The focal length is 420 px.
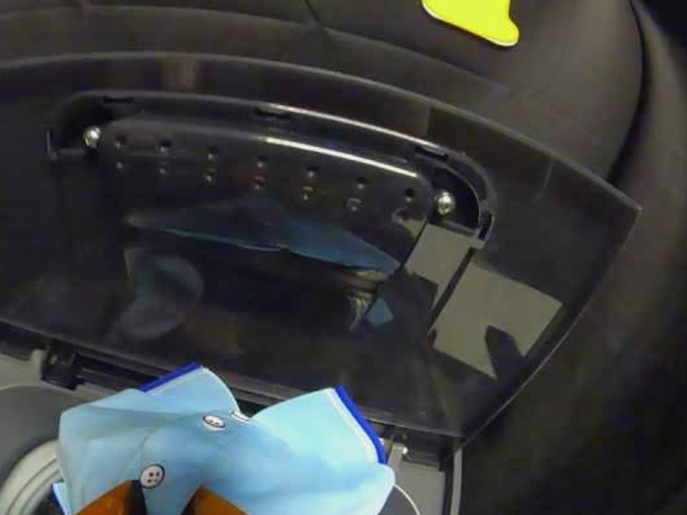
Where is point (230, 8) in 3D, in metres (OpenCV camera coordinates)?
(-0.110, -0.428, 0.504)

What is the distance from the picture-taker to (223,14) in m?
0.509

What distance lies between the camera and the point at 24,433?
24.0cm

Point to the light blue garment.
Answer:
(272, 458)

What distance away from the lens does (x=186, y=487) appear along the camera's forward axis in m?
0.115

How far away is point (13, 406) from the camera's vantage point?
0.232 metres

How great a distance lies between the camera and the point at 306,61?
0.573 meters

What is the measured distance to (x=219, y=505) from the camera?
0.354ft

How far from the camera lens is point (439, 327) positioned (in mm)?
295

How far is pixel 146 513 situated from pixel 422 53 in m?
0.702

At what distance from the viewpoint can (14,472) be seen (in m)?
0.218

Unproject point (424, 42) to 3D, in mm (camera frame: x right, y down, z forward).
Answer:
(174, -383, 573)
